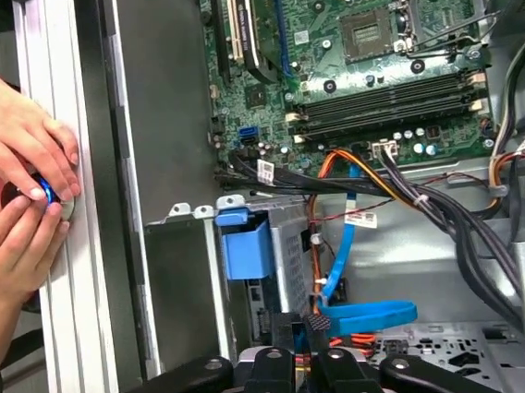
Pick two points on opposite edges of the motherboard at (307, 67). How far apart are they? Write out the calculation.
Real span ~ 25.5 cm
Opposite edges: (208, 69), (487, 66)
Span in pixels = sqrt((487 - 208)**2 + (69 - 66)**2) = 279 px
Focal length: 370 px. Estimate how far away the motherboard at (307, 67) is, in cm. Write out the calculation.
Distance from the camera = focal length * real span / span in pixels = 370 * 25.5 / 279 = 33.8 cm
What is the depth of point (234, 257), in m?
0.21
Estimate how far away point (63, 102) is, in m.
0.47
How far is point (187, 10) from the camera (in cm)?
35.3
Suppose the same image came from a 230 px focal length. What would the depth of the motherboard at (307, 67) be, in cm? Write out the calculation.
Distance from the camera = focal length * real span / span in pixels = 230 * 25.5 / 279 = 21.0 cm
